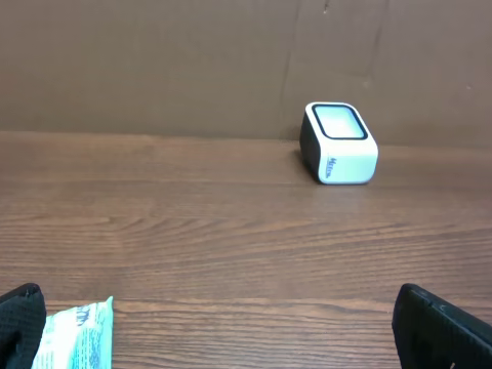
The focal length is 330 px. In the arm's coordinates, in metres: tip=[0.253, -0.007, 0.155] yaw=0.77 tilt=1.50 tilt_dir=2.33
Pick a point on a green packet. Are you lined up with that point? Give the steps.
Green packet: at (76, 338)
Where the gripper would land if it went straight down: below the picture
Gap right in the picture: about -0.084 m
Gap up in the picture: about 0.079 m
Picture right, in the arm's axes = (cos(yaw), sin(yaw)) = (cos(0.77), sin(0.77)) = (0.718, 0.696)
Picture up, in the arm's axes = (-sin(yaw), cos(yaw)) = (-0.696, 0.718)
Move = gap right * picture right + gap up * picture up = -0.084 * (0.718, 0.696) + 0.079 * (-0.696, 0.718) = (-0.115, -0.002) m
Goal = tip + move = (0.253, -0.007) + (-0.115, -0.002) = (0.138, -0.009) m
Length of the move = sqrt((-0.115)^2 + (-0.002)^2) = 0.115 m
Lined up (within 0.02 m)? 0.115 >= 0.02, so no
